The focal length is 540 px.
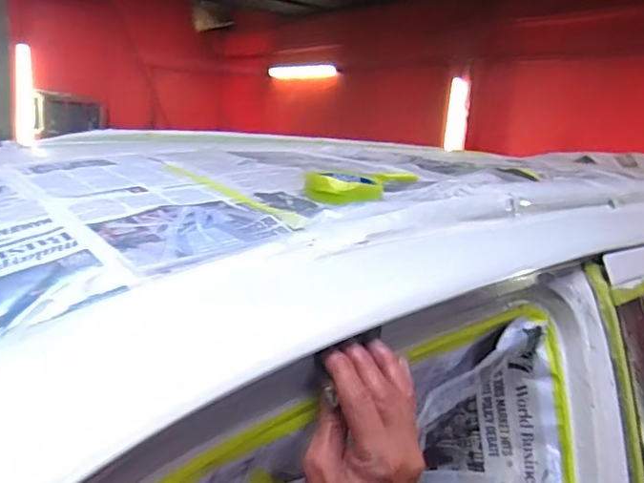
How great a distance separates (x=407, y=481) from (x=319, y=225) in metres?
0.234

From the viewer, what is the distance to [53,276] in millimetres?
409

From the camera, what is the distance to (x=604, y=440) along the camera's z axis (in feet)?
1.921

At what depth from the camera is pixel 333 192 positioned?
0.613 m

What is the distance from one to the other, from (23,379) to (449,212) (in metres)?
0.432

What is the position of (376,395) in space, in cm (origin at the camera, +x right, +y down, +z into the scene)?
(3.6, 10.3, 36.5)

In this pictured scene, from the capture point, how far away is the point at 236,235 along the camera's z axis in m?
0.502

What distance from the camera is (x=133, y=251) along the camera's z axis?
452mm

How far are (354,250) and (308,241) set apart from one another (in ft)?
0.139

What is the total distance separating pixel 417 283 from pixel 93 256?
0.279 meters

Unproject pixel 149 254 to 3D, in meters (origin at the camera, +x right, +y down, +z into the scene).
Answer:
(-0.143, 0.011, 0.448)

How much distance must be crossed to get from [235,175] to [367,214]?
0.842 feet

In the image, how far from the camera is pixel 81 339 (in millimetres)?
349

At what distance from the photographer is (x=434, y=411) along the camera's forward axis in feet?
1.655

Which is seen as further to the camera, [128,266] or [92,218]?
[92,218]

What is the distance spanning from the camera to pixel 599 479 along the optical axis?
57.8cm

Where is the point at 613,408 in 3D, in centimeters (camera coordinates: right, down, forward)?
(31.4, 17.9, 59.6)

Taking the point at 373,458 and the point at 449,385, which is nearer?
the point at 373,458

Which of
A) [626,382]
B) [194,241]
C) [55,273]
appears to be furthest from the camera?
[626,382]

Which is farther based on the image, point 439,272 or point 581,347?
point 581,347

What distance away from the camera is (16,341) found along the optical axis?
33.6cm

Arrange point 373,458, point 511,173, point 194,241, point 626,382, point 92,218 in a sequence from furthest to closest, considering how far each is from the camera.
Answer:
point 511,173, point 626,382, point 92,218, point 194,241, point 373,458

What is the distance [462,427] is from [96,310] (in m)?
0.436
